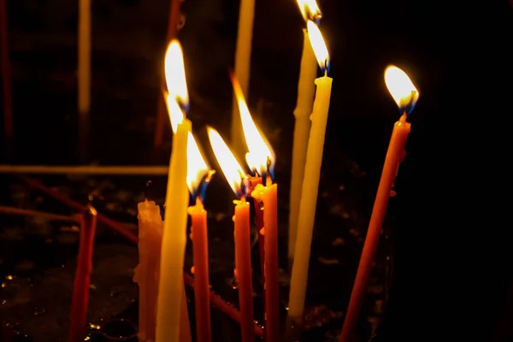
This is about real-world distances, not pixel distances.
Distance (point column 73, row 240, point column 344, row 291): 7 in
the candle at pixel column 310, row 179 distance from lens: 20 in
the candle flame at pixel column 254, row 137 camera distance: 19 in
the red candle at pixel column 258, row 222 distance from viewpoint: 20 in
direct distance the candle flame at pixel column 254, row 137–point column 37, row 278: 8 in
